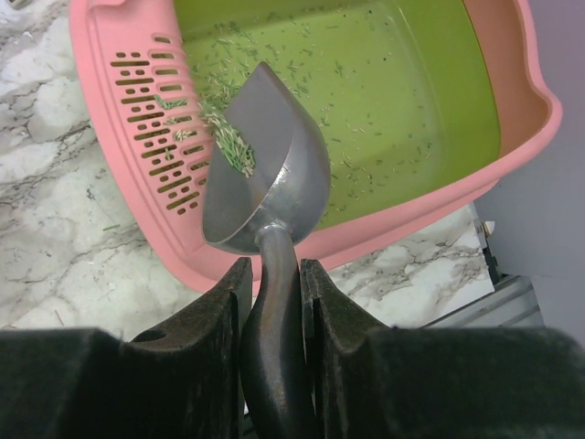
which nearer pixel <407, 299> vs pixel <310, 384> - Pixel <310, 384>.
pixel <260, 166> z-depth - 0.17 metres.
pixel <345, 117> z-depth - 0.39 metres.
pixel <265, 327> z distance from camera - 0.11 metres.
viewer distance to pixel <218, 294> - 0.10 metres.
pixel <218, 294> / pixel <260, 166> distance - 0.08 metres.
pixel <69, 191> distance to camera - 0.32 metres.
